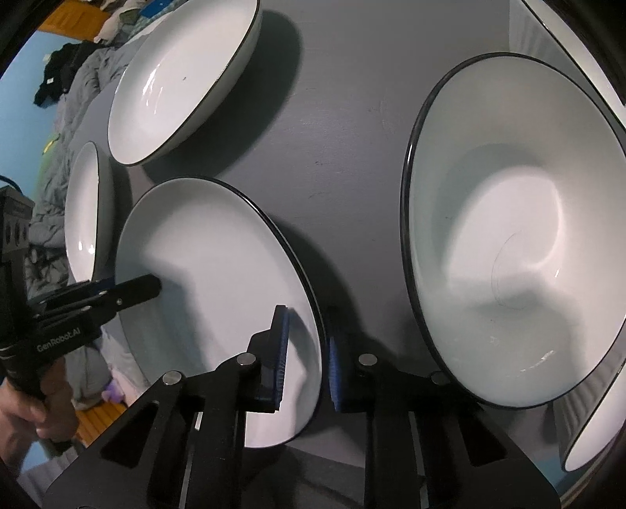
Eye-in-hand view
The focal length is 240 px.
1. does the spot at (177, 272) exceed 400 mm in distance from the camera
no
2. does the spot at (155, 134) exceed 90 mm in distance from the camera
yes
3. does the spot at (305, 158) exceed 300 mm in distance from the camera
no
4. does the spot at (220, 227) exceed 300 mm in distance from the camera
no
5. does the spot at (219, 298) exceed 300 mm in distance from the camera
no
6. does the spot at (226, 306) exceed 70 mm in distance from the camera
yes
